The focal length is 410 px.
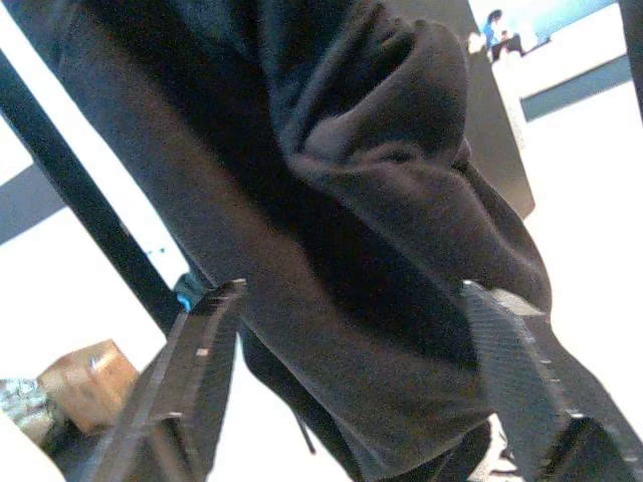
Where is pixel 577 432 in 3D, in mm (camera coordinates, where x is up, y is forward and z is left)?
(-33, 67, -42)

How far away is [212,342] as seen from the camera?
0.082 m

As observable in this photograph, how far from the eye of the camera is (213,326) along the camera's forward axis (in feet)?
0.281

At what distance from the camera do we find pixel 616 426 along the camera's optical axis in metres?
0.062

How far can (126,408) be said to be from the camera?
0.071 metres

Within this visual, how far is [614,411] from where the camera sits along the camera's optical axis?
0.065 meters

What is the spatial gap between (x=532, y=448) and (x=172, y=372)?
0.069m

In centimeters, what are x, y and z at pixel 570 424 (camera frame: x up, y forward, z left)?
(-3.2, 6.7, -4.1)

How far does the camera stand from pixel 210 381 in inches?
3.05

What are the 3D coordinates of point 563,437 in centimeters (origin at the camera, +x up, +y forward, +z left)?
(-3.5, 6.9, -4.1)

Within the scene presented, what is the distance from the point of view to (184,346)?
80 millimetres

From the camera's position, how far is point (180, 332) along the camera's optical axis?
0.276ft

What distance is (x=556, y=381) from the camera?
0.235 feet

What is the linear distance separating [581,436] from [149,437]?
7.0cm

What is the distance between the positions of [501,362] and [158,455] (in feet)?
0.233
